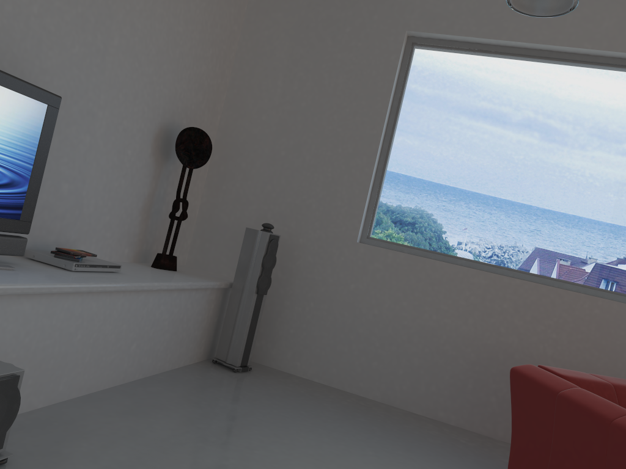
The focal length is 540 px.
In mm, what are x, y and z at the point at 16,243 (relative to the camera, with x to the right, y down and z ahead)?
(-1531, 49, 2802)

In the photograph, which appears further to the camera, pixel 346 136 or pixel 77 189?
pixel 346 136

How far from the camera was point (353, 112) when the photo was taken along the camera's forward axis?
15.0 ft

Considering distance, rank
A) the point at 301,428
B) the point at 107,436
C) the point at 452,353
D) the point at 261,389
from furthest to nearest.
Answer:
the point at 452,353, the point at 261,389, the point at 301,428, the point at 107,436

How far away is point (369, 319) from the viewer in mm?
4384

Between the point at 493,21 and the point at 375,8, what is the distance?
972 mm

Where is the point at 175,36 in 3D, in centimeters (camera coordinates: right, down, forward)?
(-103, -148, 406)

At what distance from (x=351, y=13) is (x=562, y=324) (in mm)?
3039

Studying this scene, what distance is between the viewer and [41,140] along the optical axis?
2808mm

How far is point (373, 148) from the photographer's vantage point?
177 inches

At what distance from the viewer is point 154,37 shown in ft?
12.6

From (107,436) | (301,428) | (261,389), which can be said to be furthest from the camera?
(261,389)

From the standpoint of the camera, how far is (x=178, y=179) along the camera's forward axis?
451 centimetres

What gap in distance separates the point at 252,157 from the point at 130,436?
276 centimetres

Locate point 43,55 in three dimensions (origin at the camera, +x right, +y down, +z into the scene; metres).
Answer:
(-1.49, -0.99, 3.00)

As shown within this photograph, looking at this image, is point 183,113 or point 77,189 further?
point 183,113

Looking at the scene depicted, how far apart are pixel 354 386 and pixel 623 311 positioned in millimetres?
2060

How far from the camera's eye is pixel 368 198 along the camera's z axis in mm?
4509

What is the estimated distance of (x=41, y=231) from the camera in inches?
128

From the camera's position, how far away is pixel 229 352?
13.9 feet

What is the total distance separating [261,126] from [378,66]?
113 centimetres

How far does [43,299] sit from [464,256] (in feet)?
10.0
